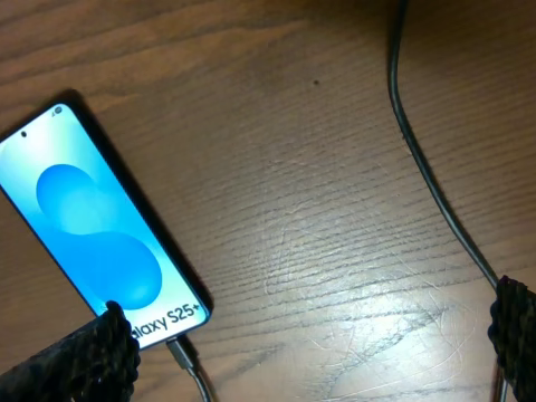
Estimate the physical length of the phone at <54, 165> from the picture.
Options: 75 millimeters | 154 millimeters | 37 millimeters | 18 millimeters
154 millimeters

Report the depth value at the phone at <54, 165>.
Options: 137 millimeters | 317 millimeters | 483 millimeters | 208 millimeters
208 millimeters

